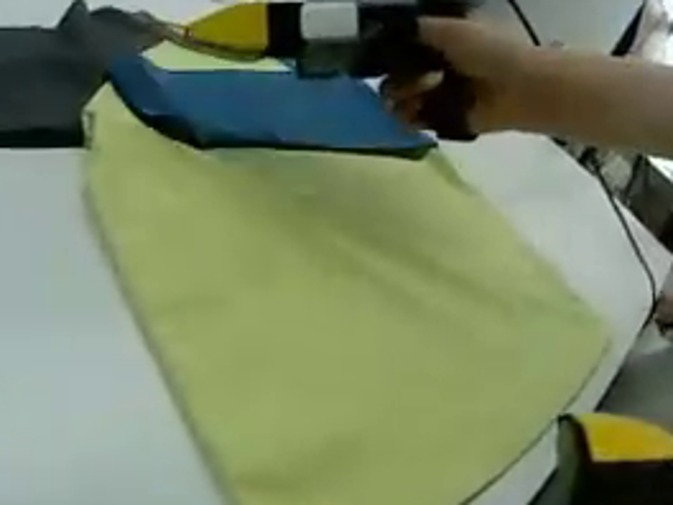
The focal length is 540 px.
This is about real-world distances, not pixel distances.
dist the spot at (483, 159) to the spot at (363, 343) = 0.402 m
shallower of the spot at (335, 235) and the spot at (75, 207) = The spot at (75, 207)
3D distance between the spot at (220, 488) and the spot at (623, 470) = 0.129 m
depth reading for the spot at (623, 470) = 0.085 m
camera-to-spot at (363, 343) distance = 0.259 m
